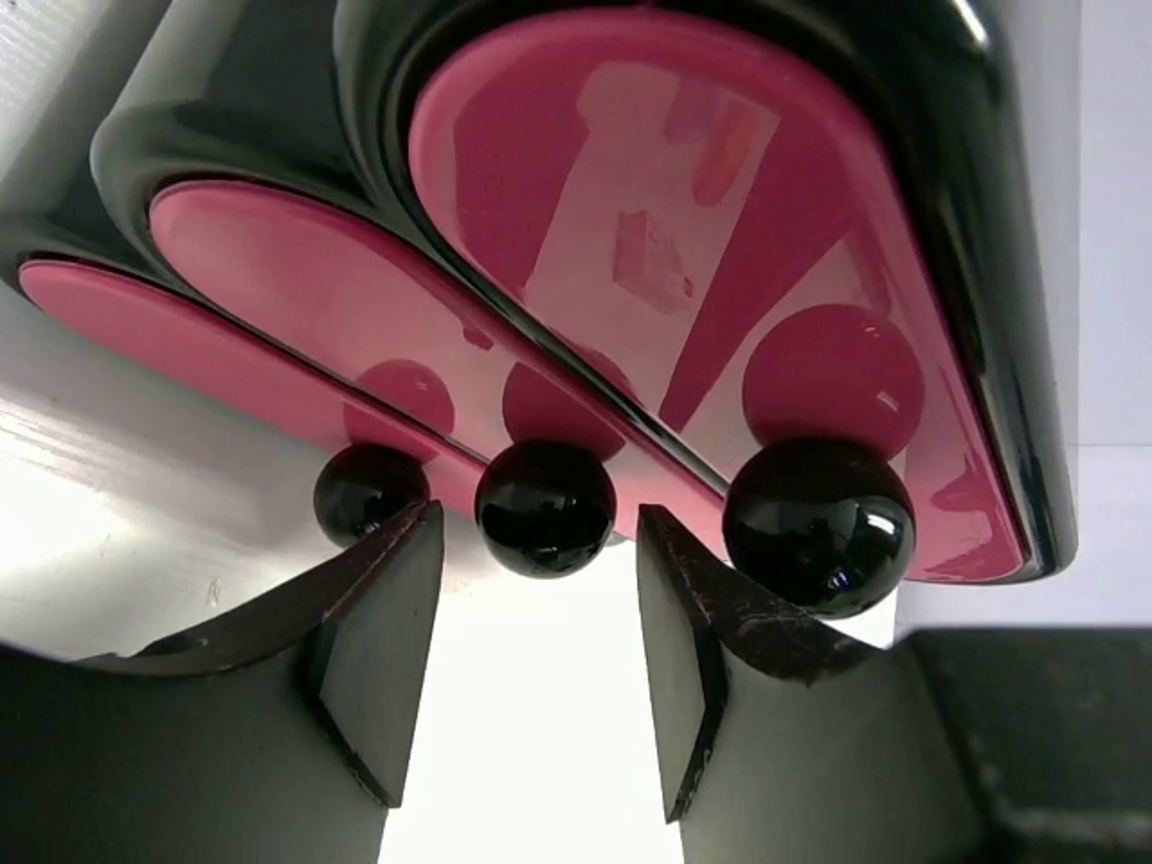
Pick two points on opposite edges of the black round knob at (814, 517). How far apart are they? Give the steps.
True size ≈ 3.0 cm
Endpoints: (737, 477), (906, 566)
Size in pixels = √((906 - 737)² + (566 - 477)²) = 191 px
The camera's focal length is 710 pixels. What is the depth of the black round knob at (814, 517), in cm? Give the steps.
Depth = focal length × true size / size in pixels = 710 × 3.0 / 191 = 11.2 cm
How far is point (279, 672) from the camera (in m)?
0.067
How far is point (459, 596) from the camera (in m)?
0.263
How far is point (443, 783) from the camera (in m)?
0.255
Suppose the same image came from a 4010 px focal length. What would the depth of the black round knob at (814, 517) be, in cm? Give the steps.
Depth = focal length × true size / size in pixels = 4010 × 3.0 / 191 = 63.0 cm
